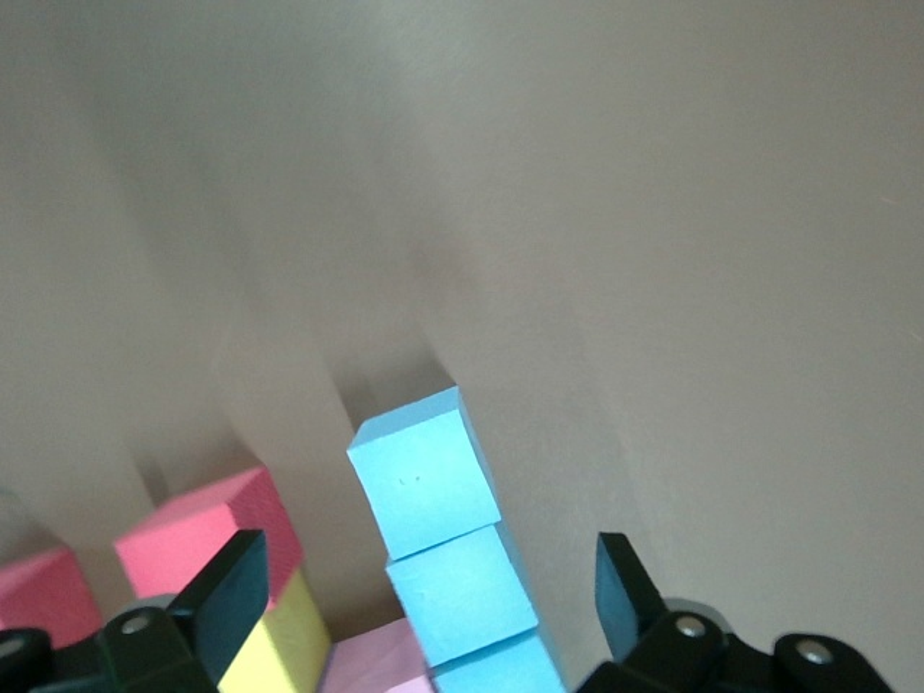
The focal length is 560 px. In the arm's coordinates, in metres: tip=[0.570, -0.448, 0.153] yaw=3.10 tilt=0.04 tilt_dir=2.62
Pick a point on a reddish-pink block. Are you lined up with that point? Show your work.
Reddish-pink block: pixel (46, 595)
Going straight down, the gripper lands at: (438, 460)
Gap right in the picture: about -0.220 m
Gap up in the picture: about -0.083 m
Picture right, in the arm's axes = (cos(yaw), sin(yaw)) = (cos(3.10), sin(3.10)) = (-0.999, 0.042)
Picture up, in the arm's axes = (-sin(yaw), cos(yaw)) = (-0.042, -0.999)
Move = gap right * picture right + gap up * picture up = -0.220 * (-0.999, 0.042) + (-0.083) * (-0.042, -0.999) = (0.223, 0.074) m
Target = tip + move = (0.570, -0.448) + (0.223, 0.074) = (0.793, -0.374) m
Length of the move = sqrt(0.223^2 + 0.074^2) = 0.235 m
Lined up (within 0.02 m)? 0.235 >= 0.02, so no
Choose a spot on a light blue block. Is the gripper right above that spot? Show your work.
Light blue block: pixel (459, 588)
Going straight down, the gripper lands at: (438, 460)
Gap right in the picture: about 0.009 m
Gap up in the picture: about -0.062 m
Picture right, in the arm's axes = (cos(yaw), sin(yaw)) = (cos(3.10), sin(3.10)) = (-0.999, 0.042)
Picture up, in the arm's axes = (-sin(yaw), cos(yaw)) = (-0.042, -0.999)
Move = gap right * picture right + gap up * picture up = 0.009 * (-0.999, 0.042) + (-0.062) * (-0.042, -0.999) = (-0.006, 0.062) m
Target = tip + move = (0.570, -0.448) + (-0.006, 0.062) = (0.564, -0.386) m
Length of the move = sqrt((-0.006)^2 + 0.062^2) = 0.062 m
Lined up (within 0.02 m)? 0.062 >= 0.02, so no
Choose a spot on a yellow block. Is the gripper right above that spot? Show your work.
Yellow block: pixel (280, 657)
Going straight down, the gripper lands at: (438, 460)
Gap right in the picture: about -0.083 m
Gap up in the picture: about -0.103 m
Picture right, in the arm's axes = (cos(yaw), sin(yaw)) = (cos(3.10), sin(3.10)) = (-0.999, 0.042)
Picture up, in the arm's axes = (-sin(yaw), cos(yaw)) = (-0.042, -0.999)
Move = gap right * picture right + gap up * picture up = -0.083 * (-0.999, 0.042) + (-0.103) * (-0.042, -0.999) = (0.087, 0.099) m
Target = tip + move = (0.570, -0.448) + (0.087, 0.099) = (0.657, -0.349) m
Length of the move = sqrt(0.087^2 + 0.099^2) = 0.132 m
Lined up (within 0.02 m)? 0.132 >= 0.02, so no
